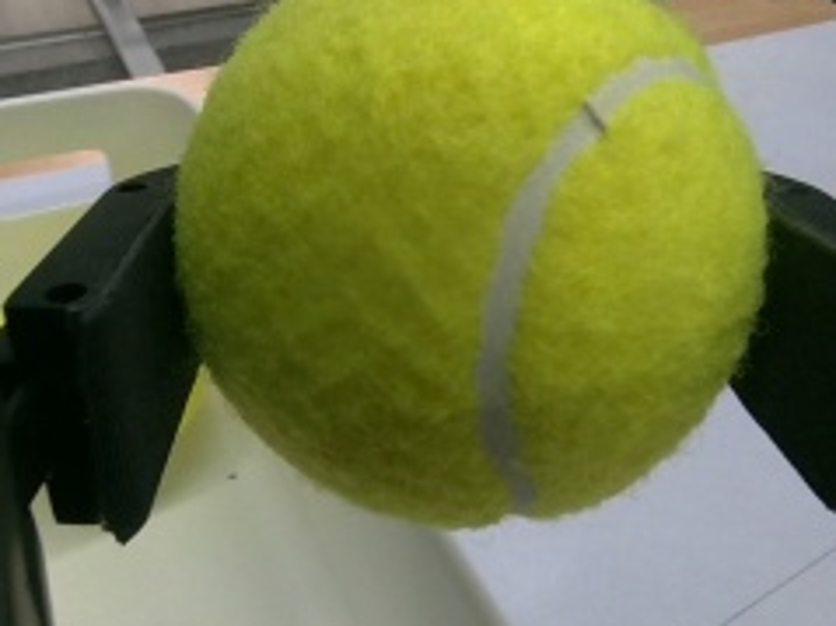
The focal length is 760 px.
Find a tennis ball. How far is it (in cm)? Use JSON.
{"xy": [470, 225], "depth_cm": 7.0}
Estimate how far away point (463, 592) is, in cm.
15.3
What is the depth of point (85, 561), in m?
0.235
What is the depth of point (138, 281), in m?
0.084
